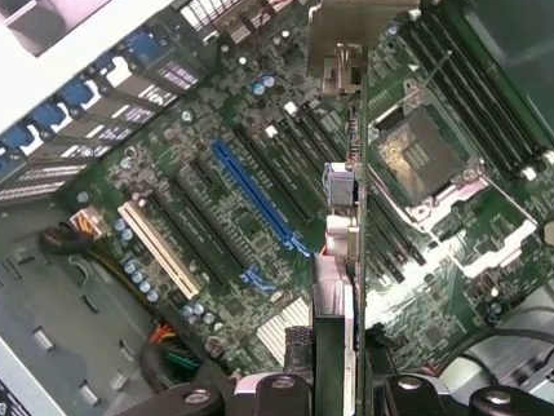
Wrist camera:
farther target (the point at (75,366), the processor socket at (417,149)) = processor socket at (417,149)
the processor socket at (417,149) distance from the point at (395,36) (centimeters) = 8.6
depth to the point at (301,314) (centimeters) = 39.3
the point at (499,22) range from camera (centimeters) = 33.4
depth of the point at (27,199) (centimeters) = 35.2
